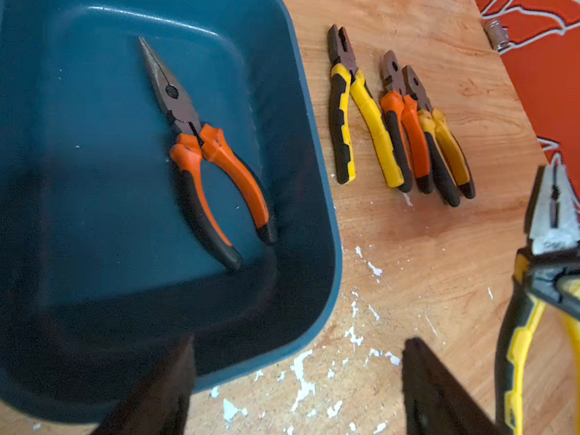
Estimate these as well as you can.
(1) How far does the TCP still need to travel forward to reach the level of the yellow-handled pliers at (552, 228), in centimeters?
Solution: The yellow-handled pliers at (552, 228): 8.6 cm.
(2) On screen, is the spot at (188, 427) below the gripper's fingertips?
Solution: Yes.
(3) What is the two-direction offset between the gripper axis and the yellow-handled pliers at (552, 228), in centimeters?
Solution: You'd move 14.6 cm right and 2.2 cm down.
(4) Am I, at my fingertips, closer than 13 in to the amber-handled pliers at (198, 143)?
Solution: yes
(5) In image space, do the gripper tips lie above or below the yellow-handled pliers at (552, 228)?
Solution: In the photo, the gripper tips are below the yellow-handled pliers at (552, 228).
